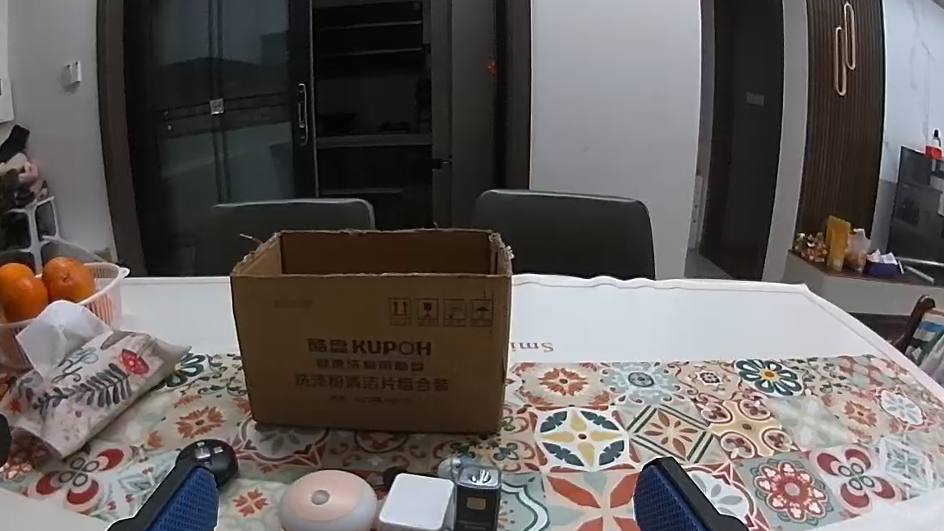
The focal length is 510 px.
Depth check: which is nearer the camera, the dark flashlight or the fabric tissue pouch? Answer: Should be the dark flashlight.
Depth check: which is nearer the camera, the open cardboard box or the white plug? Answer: Should be the white plug.
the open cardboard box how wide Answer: Close to 23.2 cm.
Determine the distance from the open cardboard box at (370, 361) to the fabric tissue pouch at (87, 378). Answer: Estimated: 29.2 cm.
